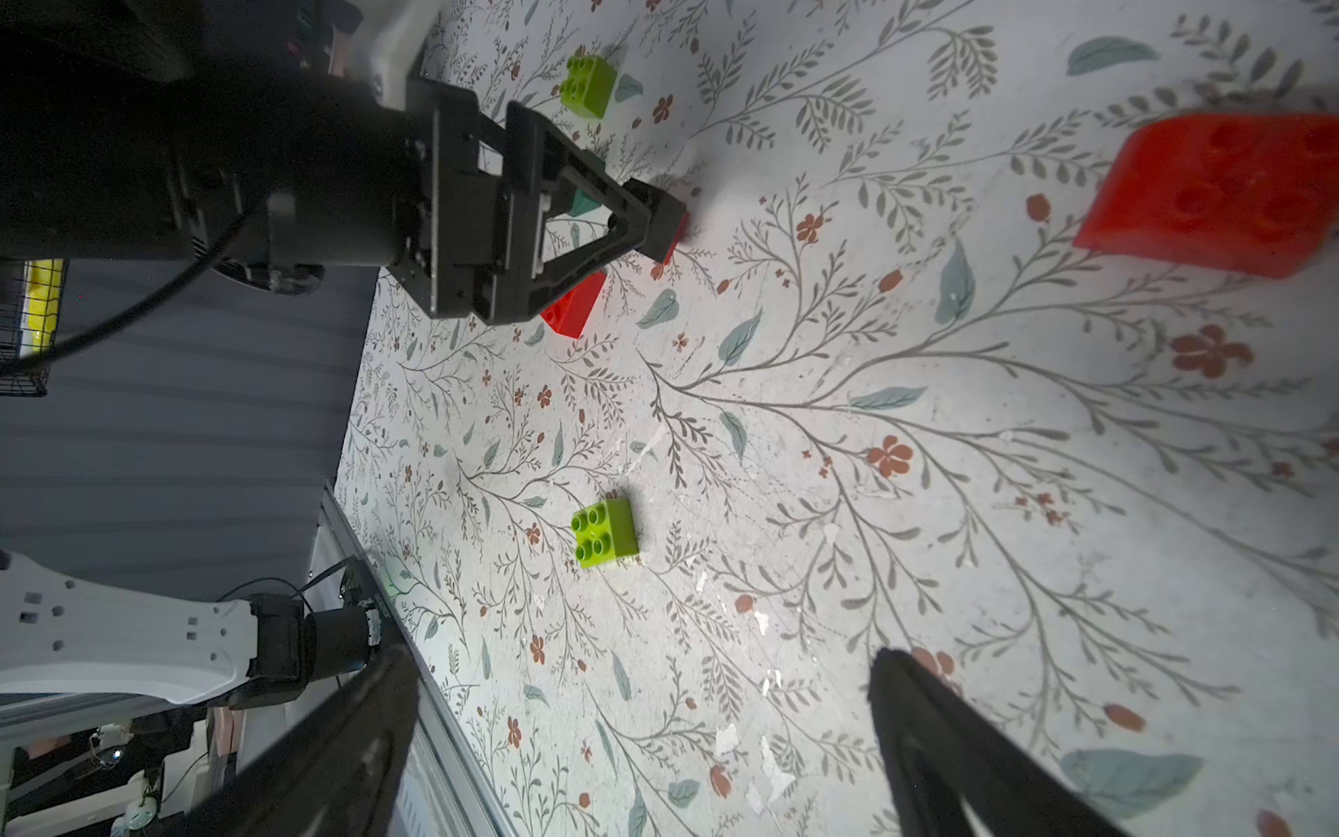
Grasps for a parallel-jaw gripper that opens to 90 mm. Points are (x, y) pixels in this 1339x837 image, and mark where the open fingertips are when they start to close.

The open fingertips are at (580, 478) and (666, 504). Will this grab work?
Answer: No

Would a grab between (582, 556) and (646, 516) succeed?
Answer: Yes

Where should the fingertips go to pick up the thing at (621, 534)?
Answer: [[577, 502], [654, 569]]

